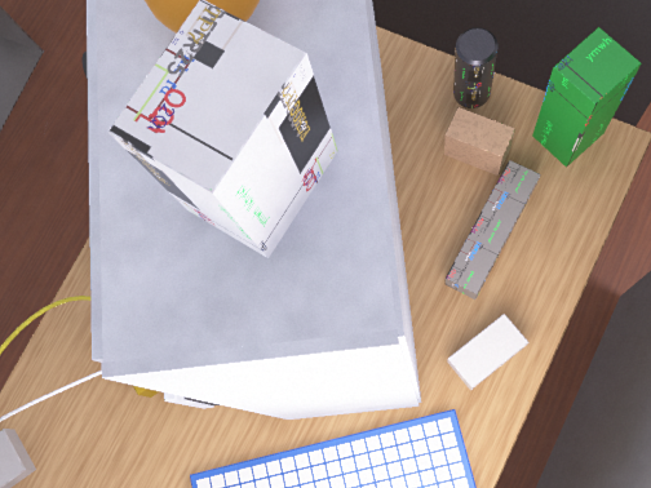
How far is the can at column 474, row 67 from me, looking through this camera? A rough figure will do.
About 0.98 m.
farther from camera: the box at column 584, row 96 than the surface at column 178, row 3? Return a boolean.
True
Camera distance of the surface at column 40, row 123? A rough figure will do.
About 2.17 m.
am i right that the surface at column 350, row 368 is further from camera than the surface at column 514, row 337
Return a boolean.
False
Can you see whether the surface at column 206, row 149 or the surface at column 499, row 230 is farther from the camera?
The surface at column 499, row 230.
